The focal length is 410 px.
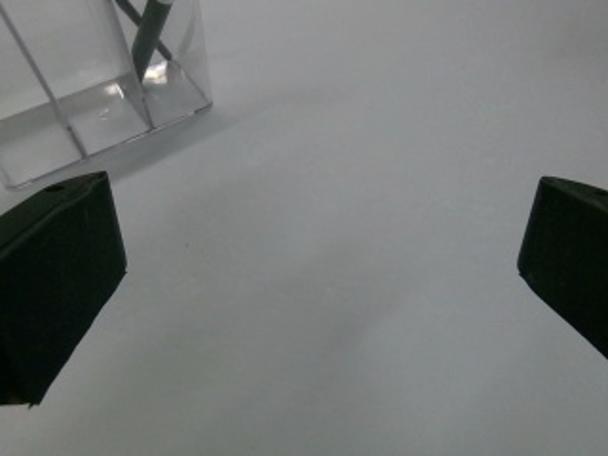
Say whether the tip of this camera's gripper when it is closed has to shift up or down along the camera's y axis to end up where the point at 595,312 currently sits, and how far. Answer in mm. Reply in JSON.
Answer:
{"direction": "down", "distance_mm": 20}

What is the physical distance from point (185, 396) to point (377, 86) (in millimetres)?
225

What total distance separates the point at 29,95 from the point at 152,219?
8.0 centimetres

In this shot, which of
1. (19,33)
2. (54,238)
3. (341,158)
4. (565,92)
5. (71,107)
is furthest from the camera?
(565,92)

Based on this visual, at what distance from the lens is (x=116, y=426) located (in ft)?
0.53

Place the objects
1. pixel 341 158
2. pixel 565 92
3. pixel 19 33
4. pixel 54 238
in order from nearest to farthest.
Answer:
1. pixel 54 238
2. pixel 19 33
3. pixel 341 158
4. pixel 565 92

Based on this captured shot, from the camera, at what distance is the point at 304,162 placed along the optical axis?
0.24 m

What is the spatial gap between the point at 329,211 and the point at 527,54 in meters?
0.22

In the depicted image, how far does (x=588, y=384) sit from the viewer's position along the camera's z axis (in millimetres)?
186

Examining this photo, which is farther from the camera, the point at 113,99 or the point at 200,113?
the point at 200,113

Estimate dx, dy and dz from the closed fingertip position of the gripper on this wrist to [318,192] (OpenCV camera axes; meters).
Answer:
(0.005, -0.015, 0.125)

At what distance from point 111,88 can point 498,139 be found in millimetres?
231

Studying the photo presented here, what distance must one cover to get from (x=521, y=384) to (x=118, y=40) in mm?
243

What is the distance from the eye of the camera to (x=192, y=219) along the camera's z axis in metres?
0.22

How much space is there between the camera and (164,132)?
24.9 centimetres

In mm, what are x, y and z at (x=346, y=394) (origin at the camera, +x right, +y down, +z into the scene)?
(18, 71, 176)

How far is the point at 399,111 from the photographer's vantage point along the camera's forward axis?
0.27m

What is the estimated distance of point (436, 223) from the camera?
0.23 meters

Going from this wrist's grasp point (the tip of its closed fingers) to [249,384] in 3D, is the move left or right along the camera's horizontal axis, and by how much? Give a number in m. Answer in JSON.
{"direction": "left", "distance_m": 0.026}

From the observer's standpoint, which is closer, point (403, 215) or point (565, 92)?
point (403, 215)

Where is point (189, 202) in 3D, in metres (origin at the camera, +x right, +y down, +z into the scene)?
(-0.062, -0.014, 0.223)

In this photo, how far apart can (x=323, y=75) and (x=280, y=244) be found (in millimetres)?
138

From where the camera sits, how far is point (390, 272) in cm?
21.0

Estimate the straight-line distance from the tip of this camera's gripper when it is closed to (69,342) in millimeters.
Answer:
63

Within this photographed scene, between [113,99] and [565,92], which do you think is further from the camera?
[565,92]

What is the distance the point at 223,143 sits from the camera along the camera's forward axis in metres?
0.25

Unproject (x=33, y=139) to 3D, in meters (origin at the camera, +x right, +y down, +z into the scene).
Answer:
(-0.143, -0.047, 0.214)
